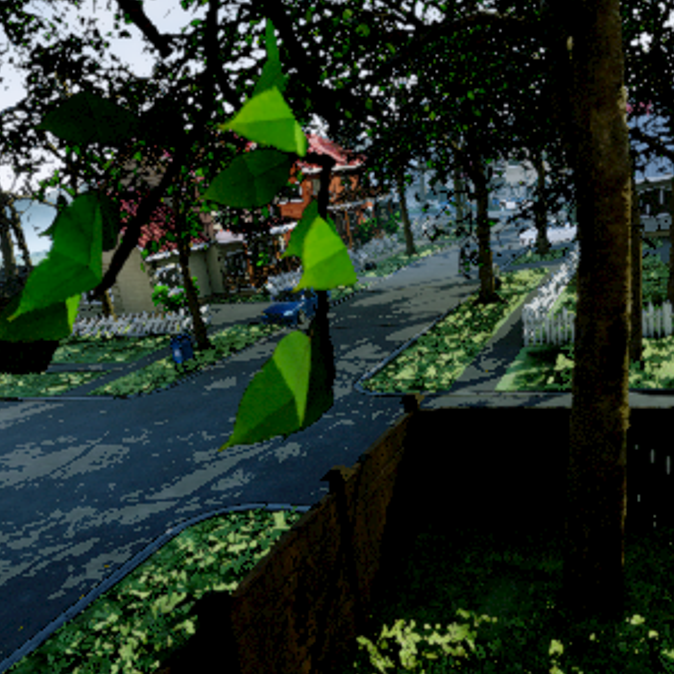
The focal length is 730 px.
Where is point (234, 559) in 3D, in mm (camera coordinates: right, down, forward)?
(-1666, 3649, 11663)

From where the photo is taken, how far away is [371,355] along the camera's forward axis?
2449cm

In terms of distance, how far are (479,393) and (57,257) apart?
1846 cm

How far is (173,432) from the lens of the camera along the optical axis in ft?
63.0

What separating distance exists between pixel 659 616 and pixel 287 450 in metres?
9.69

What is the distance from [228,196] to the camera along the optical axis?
1.05 m

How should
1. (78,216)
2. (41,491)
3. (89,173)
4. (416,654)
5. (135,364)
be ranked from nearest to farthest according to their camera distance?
(78,216) → (416,654) → (89,173) → (41,491) → (135,364)

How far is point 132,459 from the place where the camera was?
1753 centimetres

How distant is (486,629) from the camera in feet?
29.4

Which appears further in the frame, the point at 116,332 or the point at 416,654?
the point at 116,332

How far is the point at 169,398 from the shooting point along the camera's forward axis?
2272 cm

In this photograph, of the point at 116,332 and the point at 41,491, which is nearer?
the point at 41,491

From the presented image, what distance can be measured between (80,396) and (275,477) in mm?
12096

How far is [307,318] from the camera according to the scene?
3317 centimetres

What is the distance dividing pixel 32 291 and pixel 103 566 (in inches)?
504

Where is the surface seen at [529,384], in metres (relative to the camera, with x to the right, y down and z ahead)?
(5.00, 1.29, 18.75)

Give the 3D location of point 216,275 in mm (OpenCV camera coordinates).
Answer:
(-6840, -3355, 41592)

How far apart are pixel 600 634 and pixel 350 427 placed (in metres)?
9.92

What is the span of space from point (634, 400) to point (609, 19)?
10.9 m

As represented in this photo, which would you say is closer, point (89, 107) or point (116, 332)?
point (89, 107)

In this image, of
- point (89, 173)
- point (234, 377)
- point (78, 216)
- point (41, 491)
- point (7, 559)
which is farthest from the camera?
point (234, 377)

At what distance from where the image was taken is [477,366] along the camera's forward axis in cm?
2107

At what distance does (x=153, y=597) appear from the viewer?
35.6 feet
